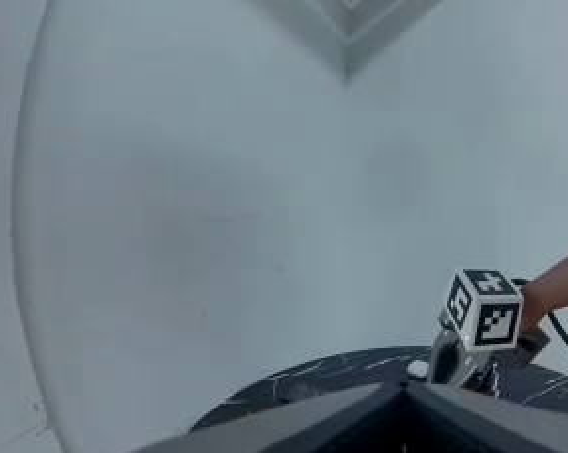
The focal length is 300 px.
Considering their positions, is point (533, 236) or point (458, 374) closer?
point (458, 374)

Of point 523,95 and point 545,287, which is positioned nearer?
point 545,287

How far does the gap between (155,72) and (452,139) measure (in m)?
0.80

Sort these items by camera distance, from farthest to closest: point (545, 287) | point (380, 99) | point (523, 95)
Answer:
point (380, 99)
point (523, 95)
point (545, 287)

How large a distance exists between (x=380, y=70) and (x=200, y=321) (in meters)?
0.94

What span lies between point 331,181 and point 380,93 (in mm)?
352

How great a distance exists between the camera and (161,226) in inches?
20.43

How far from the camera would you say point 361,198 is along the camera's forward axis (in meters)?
1.01

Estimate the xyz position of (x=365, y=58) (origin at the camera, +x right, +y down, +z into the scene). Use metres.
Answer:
(0.254, -0.611, 0.976)

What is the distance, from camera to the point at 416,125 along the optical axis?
0.88 meters

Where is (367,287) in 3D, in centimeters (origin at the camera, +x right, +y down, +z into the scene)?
(28.3, 21.9, 101.4)

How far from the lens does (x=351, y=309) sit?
1011mm

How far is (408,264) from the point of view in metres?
0.92

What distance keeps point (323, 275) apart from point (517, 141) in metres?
0.74

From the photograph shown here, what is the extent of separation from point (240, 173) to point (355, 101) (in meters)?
0.58

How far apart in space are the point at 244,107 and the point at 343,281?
63.9cm

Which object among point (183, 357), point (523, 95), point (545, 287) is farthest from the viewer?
point (523, 95)

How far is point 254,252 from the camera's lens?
696 mm

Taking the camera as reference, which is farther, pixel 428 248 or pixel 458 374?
pixel 428 248

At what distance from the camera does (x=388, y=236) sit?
3.128 feet

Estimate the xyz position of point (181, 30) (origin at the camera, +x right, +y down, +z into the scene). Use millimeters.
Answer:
(-201, -337, 504)

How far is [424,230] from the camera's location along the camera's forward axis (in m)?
0.88

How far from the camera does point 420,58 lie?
855 mm
